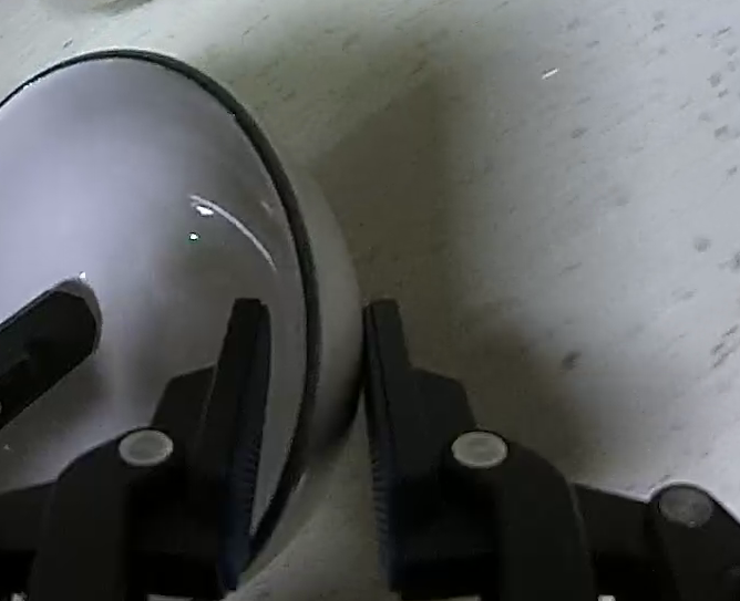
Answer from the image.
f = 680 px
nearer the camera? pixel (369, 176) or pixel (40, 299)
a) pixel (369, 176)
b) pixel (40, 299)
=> b
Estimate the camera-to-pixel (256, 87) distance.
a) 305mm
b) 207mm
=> b
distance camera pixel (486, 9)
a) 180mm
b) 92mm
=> a
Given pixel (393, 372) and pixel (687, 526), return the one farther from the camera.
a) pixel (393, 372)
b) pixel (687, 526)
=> a
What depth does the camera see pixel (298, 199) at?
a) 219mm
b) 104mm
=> b
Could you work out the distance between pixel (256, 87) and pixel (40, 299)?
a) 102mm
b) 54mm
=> a
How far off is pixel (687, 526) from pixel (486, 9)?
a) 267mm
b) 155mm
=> b
